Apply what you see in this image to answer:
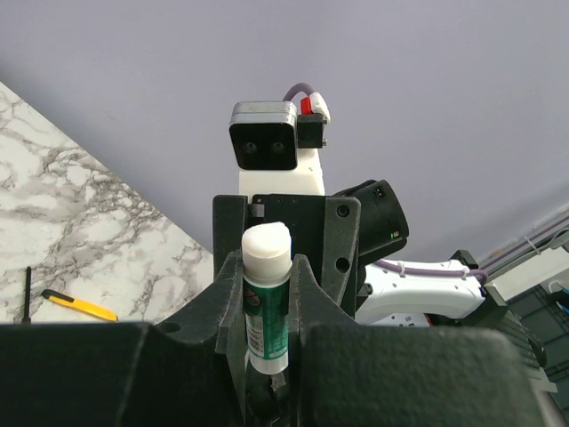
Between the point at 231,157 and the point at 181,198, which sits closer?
the point at 231,157

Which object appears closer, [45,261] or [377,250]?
[377,250]

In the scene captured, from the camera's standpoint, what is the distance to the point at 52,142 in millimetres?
651

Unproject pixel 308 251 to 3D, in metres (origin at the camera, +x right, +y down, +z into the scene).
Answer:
(0.013, 0.021, 0.216)

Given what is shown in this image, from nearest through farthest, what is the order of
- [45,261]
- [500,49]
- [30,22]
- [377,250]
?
[377,250]
[45,261]
[500,49]
[30,22]

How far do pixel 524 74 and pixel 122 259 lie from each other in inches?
30.10

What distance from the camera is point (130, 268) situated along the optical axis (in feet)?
1.98

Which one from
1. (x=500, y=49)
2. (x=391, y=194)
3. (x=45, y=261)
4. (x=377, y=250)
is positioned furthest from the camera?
(x=500, y=49)

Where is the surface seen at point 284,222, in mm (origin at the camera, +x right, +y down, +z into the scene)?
(-2, 3, 222)

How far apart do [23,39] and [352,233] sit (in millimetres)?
782

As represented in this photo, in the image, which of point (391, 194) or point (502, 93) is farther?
point (502, 93)

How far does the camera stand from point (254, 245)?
118mm

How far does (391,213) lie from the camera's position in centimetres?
28.7

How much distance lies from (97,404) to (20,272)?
0.56 m

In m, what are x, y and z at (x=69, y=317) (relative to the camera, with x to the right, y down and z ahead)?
(-0.302, 0.138, 0.478)

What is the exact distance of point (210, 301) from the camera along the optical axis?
0.303 ft

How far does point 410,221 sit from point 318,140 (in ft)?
1.91

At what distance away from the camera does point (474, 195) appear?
705 millimetres

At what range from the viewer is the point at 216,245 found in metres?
0.21

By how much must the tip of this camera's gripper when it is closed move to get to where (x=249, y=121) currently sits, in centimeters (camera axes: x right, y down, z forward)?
(-1.7, -7.8, 6.4)

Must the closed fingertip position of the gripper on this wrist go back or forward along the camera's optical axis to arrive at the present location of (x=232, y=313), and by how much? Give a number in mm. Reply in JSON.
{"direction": "back", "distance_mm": 65}

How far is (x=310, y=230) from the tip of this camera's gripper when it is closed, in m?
0.07

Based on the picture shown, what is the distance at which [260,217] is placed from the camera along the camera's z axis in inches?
8.97

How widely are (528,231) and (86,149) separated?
942mm

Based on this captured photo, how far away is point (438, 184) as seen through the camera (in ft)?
2.31

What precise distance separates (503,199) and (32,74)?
0.98 metres

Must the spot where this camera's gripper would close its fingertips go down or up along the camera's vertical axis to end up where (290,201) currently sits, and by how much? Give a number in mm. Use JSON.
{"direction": "up", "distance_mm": 29}
